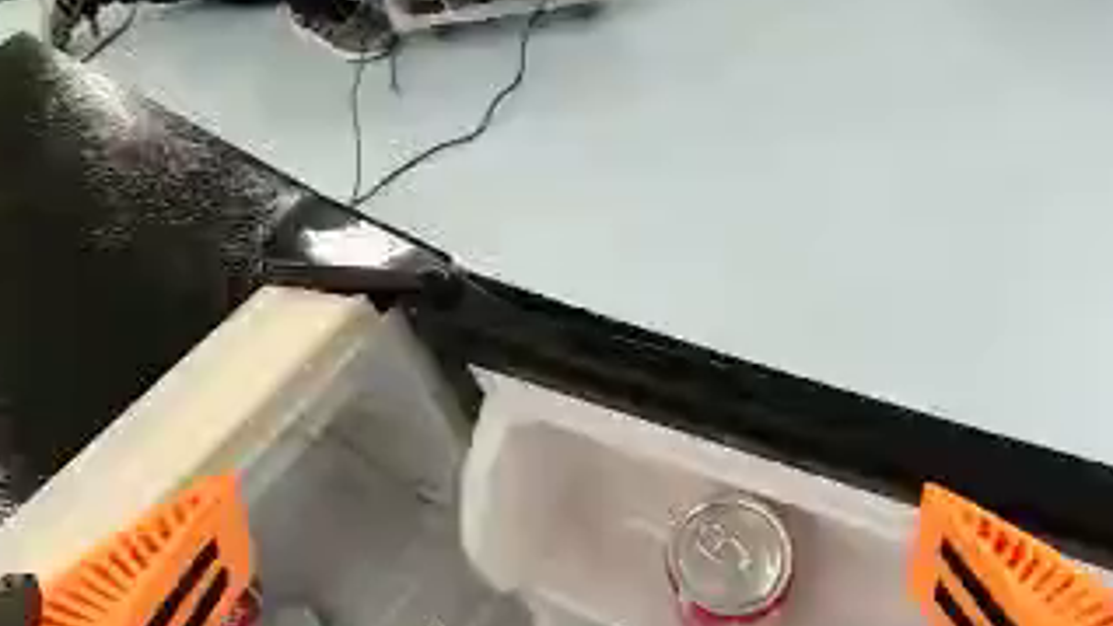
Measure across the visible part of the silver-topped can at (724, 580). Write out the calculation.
Real span: about 5.1 cm
Endpoints: (670, 580), (789, 580)
Span in the image = 789 - 670 = 119 px
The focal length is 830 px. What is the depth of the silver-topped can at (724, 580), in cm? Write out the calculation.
Depth = focal length * real span / span in the image = 830 * 5.1 / 119 = 35.6 cm
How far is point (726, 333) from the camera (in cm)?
130.4
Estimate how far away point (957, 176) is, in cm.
142.0
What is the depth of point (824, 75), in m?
1.609
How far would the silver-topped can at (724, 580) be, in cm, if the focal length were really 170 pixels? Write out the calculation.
Depth = focal length * real span / span in the image = 170 * 5.1 / 119 = 7.3 cm
